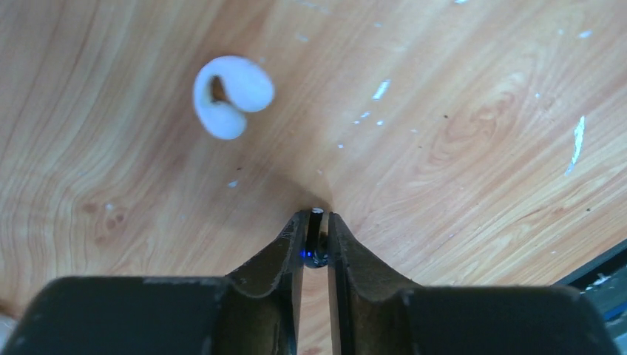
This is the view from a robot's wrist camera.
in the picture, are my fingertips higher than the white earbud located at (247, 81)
No.
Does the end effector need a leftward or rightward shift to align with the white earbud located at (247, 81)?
Left.
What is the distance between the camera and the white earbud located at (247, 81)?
9.9 centimeters.
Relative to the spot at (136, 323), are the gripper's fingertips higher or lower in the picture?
Higher.
